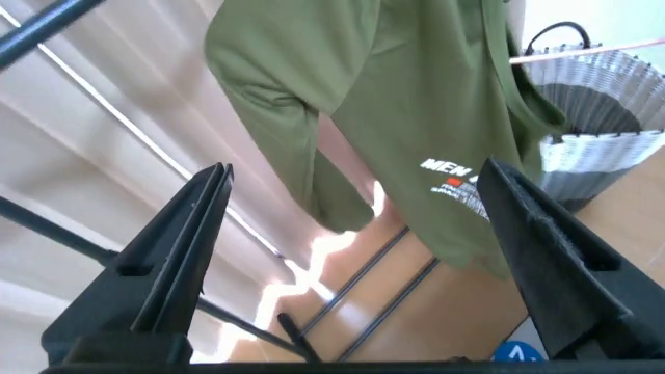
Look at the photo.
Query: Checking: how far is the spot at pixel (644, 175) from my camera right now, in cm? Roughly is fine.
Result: 108 cm.
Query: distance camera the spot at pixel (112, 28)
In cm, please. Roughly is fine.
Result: 56 cm.
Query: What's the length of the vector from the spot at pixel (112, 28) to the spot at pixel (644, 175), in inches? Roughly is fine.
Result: 59 in.
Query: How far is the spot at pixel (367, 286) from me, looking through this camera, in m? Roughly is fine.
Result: 1.19 m.
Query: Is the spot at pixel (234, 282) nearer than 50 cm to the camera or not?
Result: No.
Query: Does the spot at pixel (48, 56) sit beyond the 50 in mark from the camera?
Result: No.
